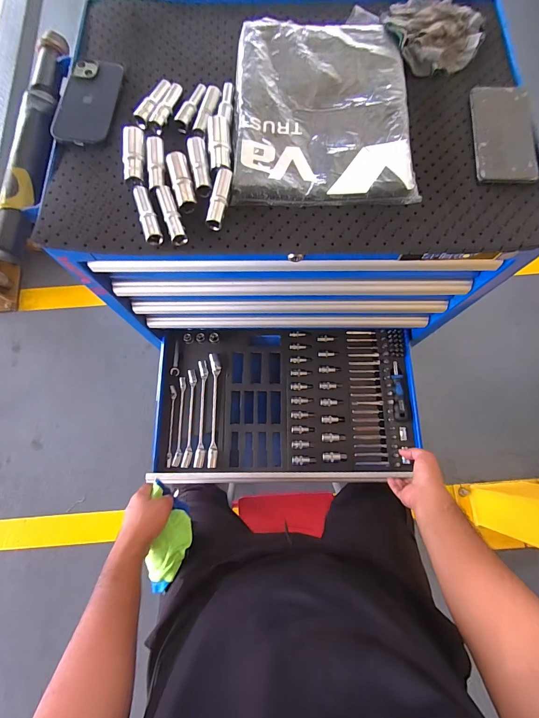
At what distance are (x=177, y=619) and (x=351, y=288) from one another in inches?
23.91

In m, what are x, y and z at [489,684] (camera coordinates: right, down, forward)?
(0.217, 0.320, 0.322)

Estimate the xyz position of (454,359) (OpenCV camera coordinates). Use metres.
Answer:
(0.804, 0.003, 1.426)

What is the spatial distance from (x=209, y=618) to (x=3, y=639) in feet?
4.629

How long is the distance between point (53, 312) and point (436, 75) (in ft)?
5.163

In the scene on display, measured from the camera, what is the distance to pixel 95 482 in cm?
127.4

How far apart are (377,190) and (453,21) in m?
0.346

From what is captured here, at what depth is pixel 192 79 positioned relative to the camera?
0.498 metres

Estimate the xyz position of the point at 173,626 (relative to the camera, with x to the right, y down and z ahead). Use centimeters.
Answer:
(-13.3, 37.0, 45.3)

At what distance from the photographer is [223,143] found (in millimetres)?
438

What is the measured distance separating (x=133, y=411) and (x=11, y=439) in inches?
19.26

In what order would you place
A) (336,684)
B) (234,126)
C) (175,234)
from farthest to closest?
(234,126) > (175,234) > (336,684)

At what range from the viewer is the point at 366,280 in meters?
0.610

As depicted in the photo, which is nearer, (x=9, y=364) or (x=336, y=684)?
(x=336, y=684)

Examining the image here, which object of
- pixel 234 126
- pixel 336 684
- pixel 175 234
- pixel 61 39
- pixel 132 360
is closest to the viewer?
pixel 336 684

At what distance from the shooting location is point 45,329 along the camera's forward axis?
4.713ft

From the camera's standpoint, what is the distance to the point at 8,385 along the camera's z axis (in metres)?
1.393

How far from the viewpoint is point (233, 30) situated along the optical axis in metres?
0.521

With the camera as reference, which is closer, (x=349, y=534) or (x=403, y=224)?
(x=403, y=224)

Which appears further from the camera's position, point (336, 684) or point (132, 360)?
point (132, 360)

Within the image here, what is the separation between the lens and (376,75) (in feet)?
1.534

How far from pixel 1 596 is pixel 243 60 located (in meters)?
1.765

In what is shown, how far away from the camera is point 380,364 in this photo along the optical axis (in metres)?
0.786
